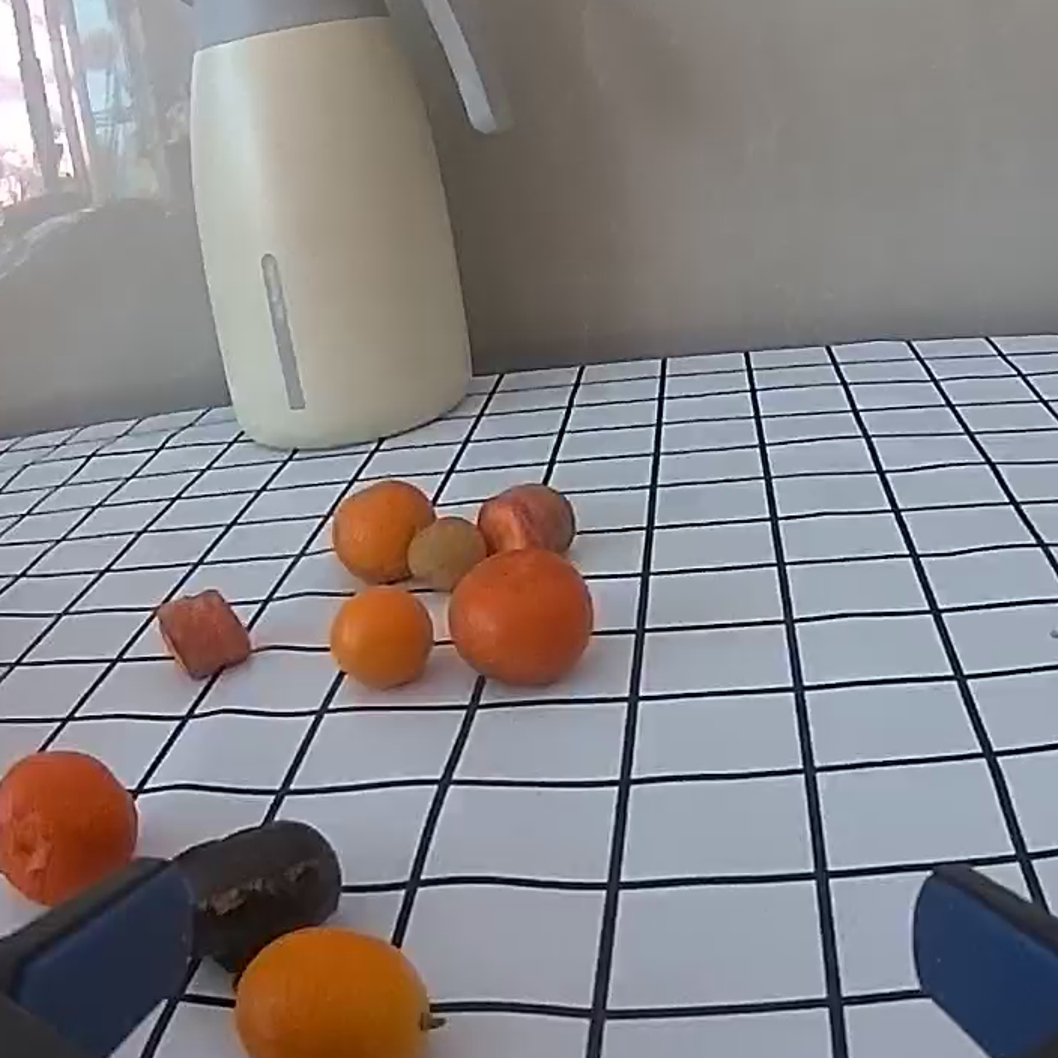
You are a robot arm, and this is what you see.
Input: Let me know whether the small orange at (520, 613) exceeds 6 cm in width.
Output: no
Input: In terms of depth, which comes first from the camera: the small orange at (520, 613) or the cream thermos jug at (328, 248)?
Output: the small orange
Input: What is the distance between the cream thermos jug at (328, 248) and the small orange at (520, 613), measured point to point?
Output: about 28 cm
